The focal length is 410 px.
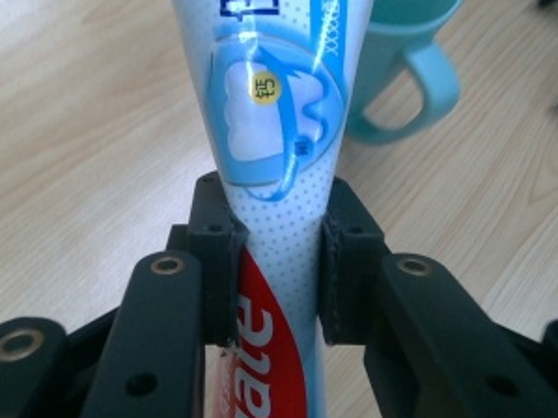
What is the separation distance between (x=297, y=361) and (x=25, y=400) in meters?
0.055

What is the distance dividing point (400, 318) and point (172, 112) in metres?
0.212

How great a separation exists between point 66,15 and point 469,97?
10.86 inches

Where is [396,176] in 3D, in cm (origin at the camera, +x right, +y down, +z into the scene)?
(7.3, -2.0, 26.1)

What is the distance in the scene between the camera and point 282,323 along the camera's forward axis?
8.5 centimetres

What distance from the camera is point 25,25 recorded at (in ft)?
0.800

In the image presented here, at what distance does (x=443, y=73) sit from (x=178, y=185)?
0.477 ft

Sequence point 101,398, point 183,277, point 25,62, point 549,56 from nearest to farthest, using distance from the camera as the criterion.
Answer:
1. point 101,398
2. point 183,277
3. point 25,62
4. point 549,56

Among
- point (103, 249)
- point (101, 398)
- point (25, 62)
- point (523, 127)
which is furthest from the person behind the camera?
point (523, 127)

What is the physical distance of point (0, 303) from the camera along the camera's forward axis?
19.5 cm

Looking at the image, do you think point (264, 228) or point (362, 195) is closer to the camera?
point (264, 228)

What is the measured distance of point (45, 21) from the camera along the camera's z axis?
247 millimetres

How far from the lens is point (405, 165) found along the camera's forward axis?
265 millimetres

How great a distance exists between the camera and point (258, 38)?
7.4cm

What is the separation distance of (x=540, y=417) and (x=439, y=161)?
9.46 inches

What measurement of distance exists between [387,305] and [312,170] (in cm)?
2.8

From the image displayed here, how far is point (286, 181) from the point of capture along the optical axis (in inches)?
3.09

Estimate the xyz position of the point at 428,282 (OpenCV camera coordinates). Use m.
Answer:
(0.026, 0.013, 0.073)

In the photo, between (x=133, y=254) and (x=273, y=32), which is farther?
(x=133, y=254)

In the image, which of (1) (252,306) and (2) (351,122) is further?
(2) (351,122)

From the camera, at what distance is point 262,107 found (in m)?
0.075

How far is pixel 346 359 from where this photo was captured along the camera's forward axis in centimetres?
22.2

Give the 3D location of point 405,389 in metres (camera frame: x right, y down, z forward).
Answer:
(0.021, 0.030, 0.069)
